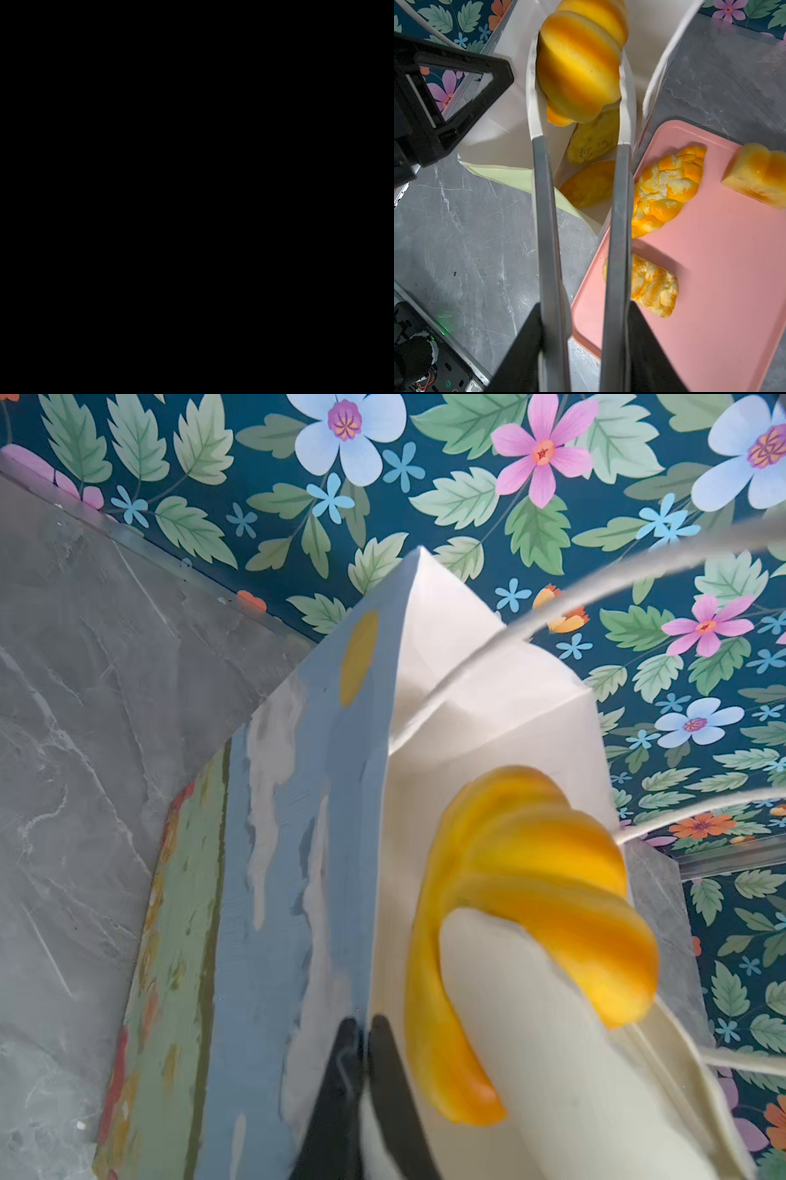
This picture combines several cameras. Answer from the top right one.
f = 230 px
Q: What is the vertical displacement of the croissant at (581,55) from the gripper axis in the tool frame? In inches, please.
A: up: 3.5
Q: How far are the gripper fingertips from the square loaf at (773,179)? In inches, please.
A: 12.7
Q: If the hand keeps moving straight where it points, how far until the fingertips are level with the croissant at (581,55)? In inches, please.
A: 2.7
